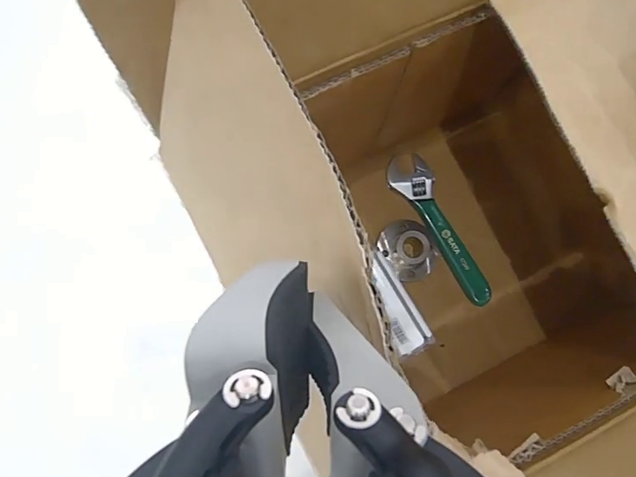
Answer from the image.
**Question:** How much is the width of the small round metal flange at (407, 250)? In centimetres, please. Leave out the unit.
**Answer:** 4.2

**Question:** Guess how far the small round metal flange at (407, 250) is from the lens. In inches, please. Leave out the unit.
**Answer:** 14.8

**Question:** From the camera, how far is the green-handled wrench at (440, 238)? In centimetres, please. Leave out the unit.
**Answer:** 37.1

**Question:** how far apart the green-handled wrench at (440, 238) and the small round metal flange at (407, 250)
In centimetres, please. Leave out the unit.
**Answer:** 3.1

